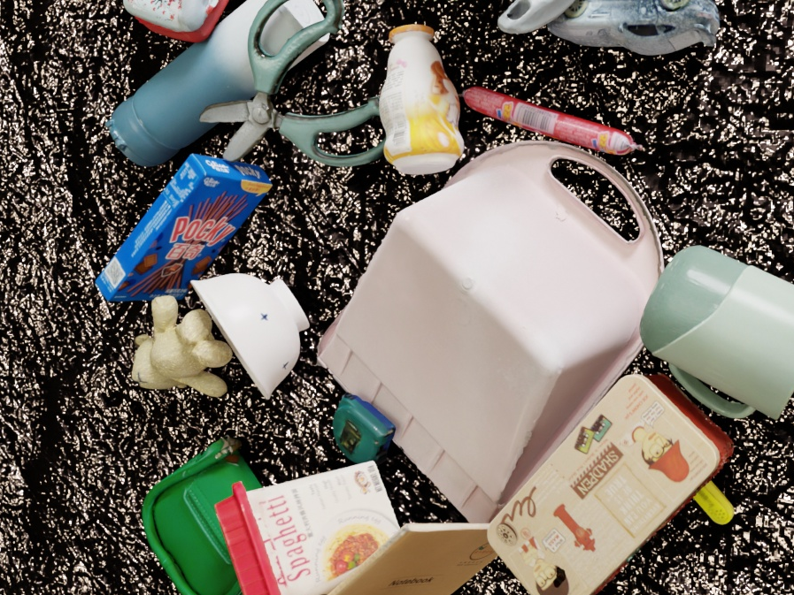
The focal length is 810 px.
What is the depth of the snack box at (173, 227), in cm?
72.0
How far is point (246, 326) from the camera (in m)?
0.663
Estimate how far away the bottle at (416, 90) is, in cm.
63.2
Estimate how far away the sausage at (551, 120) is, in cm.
61.5
